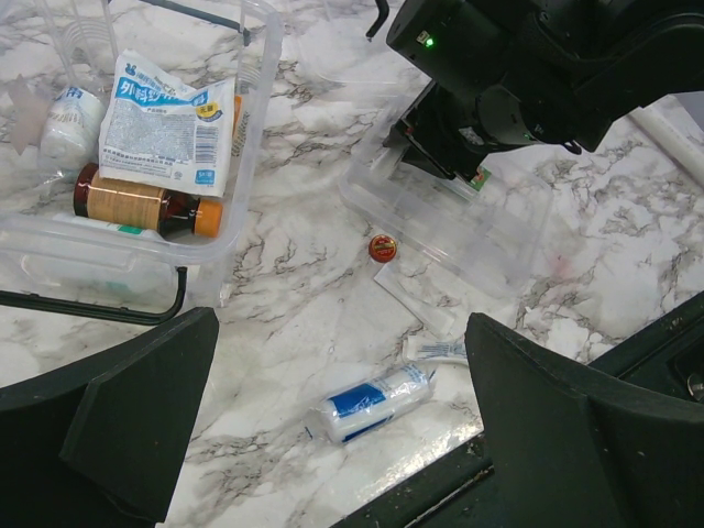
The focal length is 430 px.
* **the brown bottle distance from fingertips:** 0.226 m.
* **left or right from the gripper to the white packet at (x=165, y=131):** Left.
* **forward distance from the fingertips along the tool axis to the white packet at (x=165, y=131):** 0.203 m.
